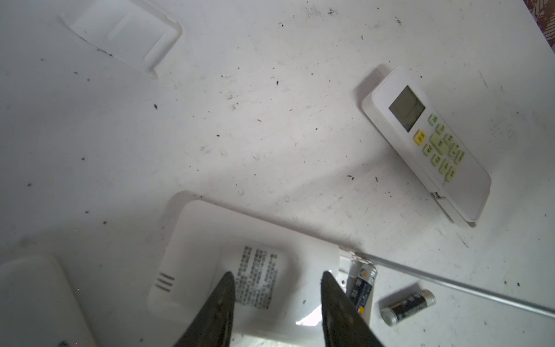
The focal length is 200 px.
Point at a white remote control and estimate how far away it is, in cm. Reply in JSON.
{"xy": [397, 107], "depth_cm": 15.8}
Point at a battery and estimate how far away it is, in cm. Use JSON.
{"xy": [421, 300], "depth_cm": 14.0}
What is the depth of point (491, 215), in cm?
18.9
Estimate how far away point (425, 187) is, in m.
0.171
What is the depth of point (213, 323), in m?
0.066
